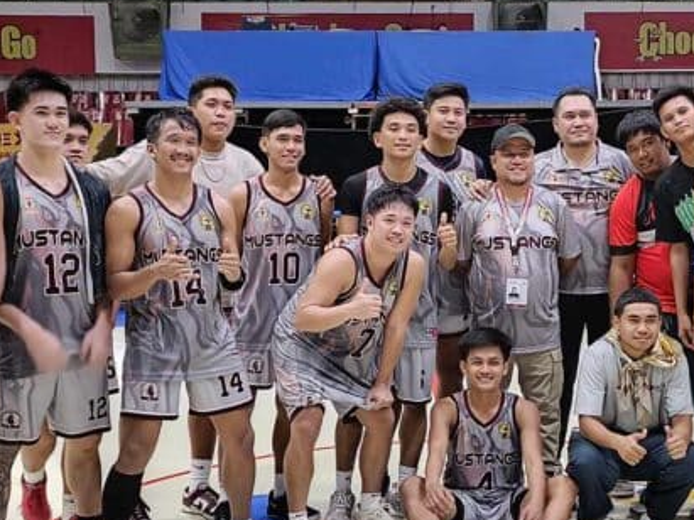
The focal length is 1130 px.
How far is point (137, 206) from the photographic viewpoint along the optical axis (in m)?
5.09

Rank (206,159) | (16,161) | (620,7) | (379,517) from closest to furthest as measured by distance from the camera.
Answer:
(16,161), (379,517), (206,159), (620,7)

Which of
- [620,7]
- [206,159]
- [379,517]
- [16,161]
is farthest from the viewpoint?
[620,7]

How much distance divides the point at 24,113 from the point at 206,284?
1.07 meters

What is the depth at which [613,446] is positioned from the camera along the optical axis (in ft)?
16.5

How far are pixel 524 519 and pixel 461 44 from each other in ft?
36.8

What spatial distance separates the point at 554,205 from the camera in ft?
19.3

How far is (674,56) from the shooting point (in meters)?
18.1

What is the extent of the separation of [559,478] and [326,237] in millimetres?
1827

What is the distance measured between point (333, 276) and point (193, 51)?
11.2m

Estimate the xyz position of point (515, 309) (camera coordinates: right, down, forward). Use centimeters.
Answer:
(88, 26, 578)

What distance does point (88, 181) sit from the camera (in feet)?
16.0

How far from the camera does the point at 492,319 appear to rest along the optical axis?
19.2 ft

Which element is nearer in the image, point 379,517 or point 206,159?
point 379,517

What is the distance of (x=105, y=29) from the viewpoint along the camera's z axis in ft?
62.4

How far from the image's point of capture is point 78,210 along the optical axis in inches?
186

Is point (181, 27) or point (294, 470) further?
point (181, 27)

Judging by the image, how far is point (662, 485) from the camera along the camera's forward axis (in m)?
5.22

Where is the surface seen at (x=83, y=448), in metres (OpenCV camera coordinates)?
(-1.12, 0.81, 4.98)

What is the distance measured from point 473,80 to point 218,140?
31.3 ft

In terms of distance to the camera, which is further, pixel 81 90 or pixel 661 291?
pixel 81 90

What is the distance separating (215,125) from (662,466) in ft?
9.23

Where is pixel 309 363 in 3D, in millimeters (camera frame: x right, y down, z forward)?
(-171, 498, 5436)
